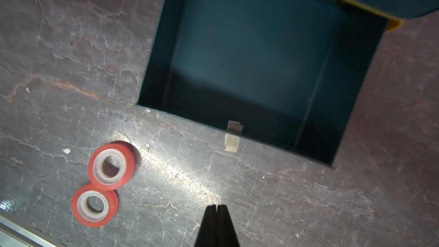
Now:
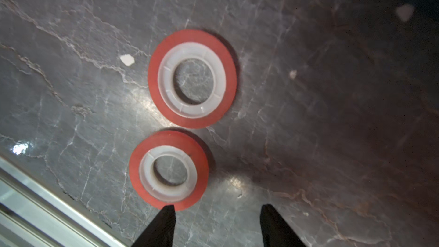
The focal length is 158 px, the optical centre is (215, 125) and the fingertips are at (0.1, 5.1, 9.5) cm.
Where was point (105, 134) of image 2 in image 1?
[58, 190]
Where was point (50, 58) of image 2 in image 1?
[26, 156]
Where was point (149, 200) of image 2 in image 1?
[85, 222]
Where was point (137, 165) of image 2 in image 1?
[76, 202]
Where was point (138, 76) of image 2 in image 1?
[73, 157]
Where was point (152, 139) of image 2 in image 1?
[84, 188]
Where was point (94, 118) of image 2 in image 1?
[51, 182]
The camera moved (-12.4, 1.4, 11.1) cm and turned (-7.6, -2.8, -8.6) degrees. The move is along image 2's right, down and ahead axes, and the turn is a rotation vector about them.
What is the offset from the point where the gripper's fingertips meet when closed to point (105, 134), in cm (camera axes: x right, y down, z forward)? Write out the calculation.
Match in image 1: (58, 190)
Lens distortion: small
With the camera's turn undone = (58, 190) rotated by (7.6, 2.8, 8.6) degrees = (72, 143)
Disparity in x = 72 - 105 = -33 px
Pixels from centre = 72 - 215 = -143 px
Depth = (focal length * move right - pixels from centre * move ahead) / disparity = (158 * (-12.4) - (-143) * 11.1) / (-33) = (-1959.2 - (-1587.3)) / (-33) = -371.9 / (-33) = 11.3 cm
Right of the camera = (x - centre x) * depth / focal length = (105 - 215) * 11.3 / 158 = -7.9 cm
Down from the camera = (y - centre y) * depth / focal length = (134 - 125) * 11.3 / 158 = 0.6 cm
From the fingertips = (right, down, depth) - fingertips = (-7.9, 0.6, 11.3) - (0.1, 5.1, 9.5) = (-8.0, -4.5, 1.8) cm
Between the fingers? no
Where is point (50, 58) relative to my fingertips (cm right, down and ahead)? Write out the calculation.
Match in image 1: (26, 156)
Lens distortion: small, but non-square pixels can throw off triangulation
Depth by eye: about 10.0 cm
Right of the camera: about -10.5 cm
Down from the camera: about -3.9 cm
From the fingertips = (right, down, depth) - fingertips = (-10.5, -3.9, 10.0) - (0.1, 5.1, 9.5) = (-10.6, -9.0, 0.5) cm
Between the fingers? no
